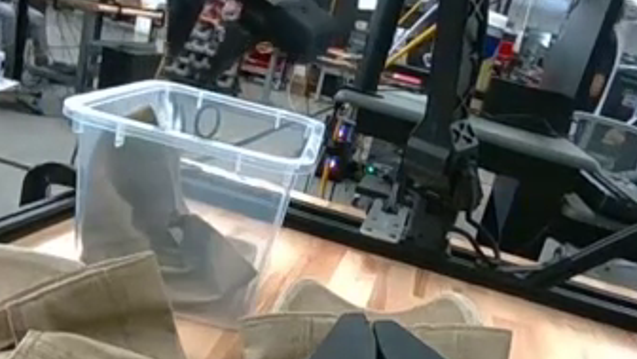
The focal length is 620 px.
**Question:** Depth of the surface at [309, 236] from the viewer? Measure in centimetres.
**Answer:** 72.4 centimetres

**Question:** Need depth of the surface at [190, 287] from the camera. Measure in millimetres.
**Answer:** 487 millimetres

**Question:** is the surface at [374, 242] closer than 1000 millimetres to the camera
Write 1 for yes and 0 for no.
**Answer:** 1

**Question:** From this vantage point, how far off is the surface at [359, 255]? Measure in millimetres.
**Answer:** 703 millimetres

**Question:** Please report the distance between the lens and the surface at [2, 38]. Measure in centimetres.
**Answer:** 380.0 centimetres

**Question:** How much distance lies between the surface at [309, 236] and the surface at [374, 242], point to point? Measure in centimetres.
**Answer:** 7.7 centimetres

